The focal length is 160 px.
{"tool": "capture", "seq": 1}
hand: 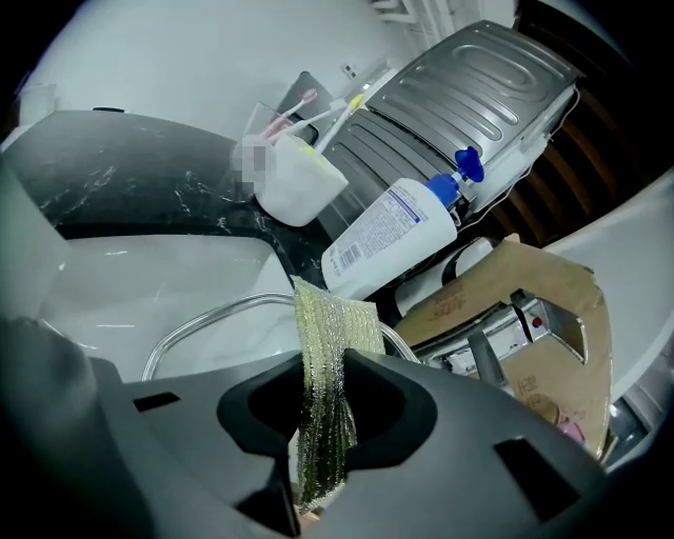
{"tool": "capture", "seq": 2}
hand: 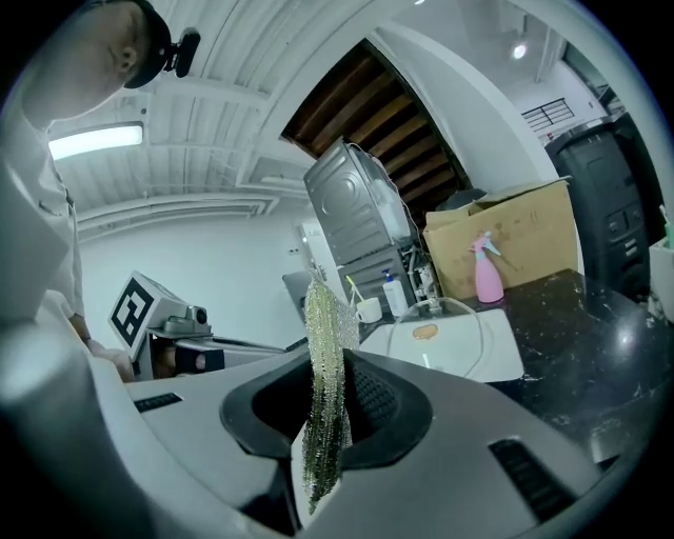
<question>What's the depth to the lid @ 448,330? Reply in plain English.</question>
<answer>Its depth is about 401 mm.</answer>
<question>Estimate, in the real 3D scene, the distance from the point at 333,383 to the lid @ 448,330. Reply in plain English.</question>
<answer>~482 mm</answer>
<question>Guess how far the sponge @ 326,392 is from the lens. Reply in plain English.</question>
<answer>The sponge @ 326,392 sits about 76 mm away.</answer>
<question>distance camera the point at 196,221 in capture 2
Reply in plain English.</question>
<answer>That's 1681 mm.</answer>
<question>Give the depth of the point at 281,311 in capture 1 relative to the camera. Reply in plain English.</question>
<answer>147 mm.</answer>
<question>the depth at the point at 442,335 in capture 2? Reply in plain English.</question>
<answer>Around 395 mm.</answer>
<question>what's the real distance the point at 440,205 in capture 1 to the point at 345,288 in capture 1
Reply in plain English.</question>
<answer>Roughly 121 mm in a straight line.</answer>
